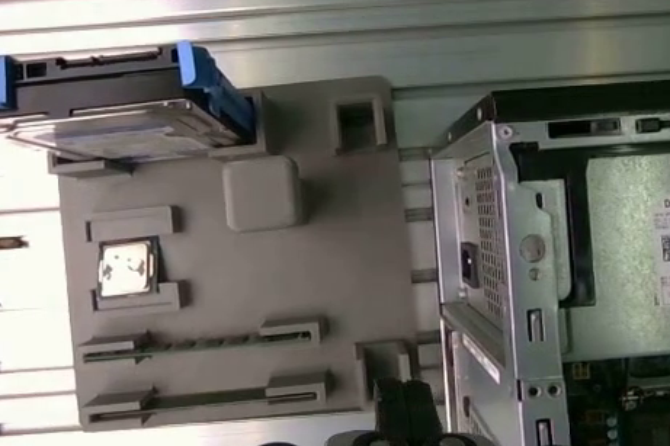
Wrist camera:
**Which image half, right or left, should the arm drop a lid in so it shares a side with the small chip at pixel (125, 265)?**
left

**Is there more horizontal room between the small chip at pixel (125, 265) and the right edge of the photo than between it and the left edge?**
yes

